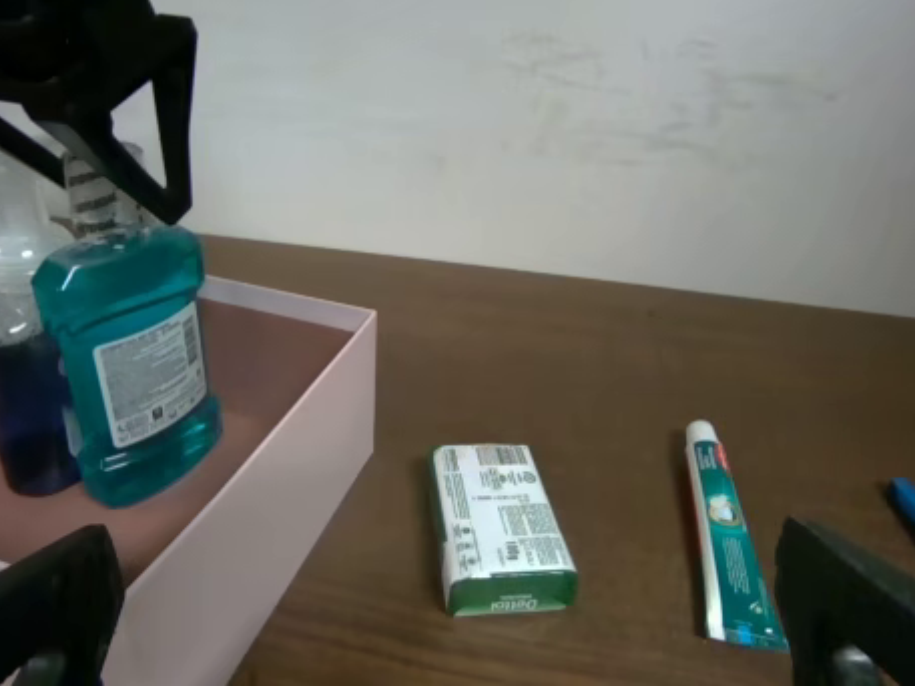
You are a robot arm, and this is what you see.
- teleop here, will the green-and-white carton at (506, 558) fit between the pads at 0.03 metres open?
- no
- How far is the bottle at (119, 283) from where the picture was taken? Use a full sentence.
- The camera is separated from the bottle at (119, 283) by 0.280 metres.
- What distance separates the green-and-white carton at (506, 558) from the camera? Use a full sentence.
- Seen from the camera, the green-and-white carton at (506, 558) lies at a depth of 0.281 metres.
